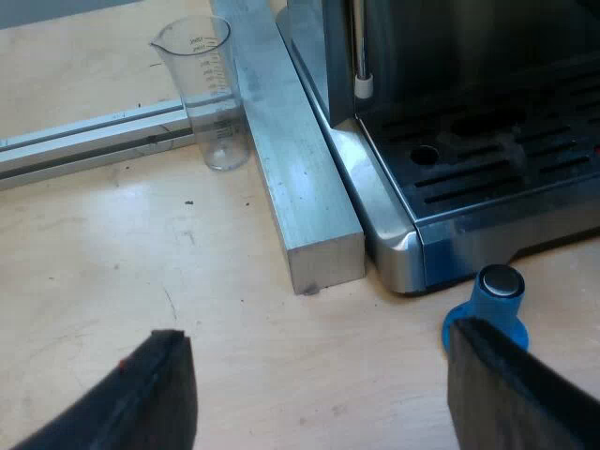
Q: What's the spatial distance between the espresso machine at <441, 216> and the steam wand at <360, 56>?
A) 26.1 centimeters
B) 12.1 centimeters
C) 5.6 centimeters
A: B
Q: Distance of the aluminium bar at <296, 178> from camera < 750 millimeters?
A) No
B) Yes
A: B
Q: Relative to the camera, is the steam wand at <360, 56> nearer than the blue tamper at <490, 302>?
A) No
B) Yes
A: A
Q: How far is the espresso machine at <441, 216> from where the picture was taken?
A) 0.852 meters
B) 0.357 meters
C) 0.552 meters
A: B
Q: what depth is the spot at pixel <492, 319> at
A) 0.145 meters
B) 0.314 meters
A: B
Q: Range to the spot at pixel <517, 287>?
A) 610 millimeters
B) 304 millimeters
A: B
